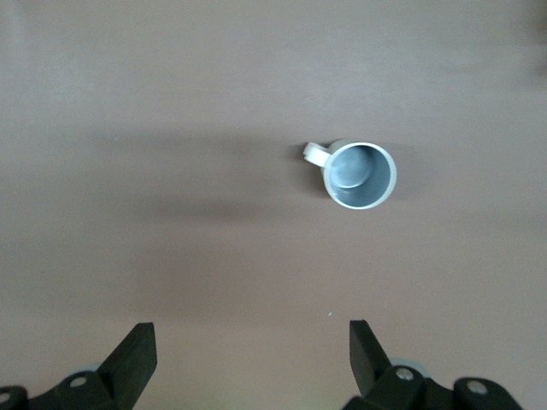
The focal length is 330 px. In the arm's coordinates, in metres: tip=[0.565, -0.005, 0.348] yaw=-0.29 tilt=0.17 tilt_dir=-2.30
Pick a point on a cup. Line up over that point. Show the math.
Cup: pixel (359, 173)
Going straight down, the gripper lands at: (282, 184)
Error right in the picture ≈ 0.114 m
Error up in the picture ≈ 0.017 m
Picture right, in the arm's axes = (cos(yaw), sin(yaw)) = (cos(-0.29), sin(-0.29)) = (0.958, -0.286)
Picture up, in the arm's axes = (-sin(yaw), cos(yaw)) = (0.286, 0.958)
Move = error right × picture right + error up × picture up = 0.114 × (0.958, -0.286) + 0.017 × (0.286, 0.958) = (0.114, -0.016) m
New position = tip + move = (0.565, -0.005) + (0.114, -0.016) = (0.679, -0.021) m
Length of the move = √(0.114² + (-0.016)²) = 0.115 m
Lined up before the move (within 0.02 m)? 0.115 ≥ 0.02, so no
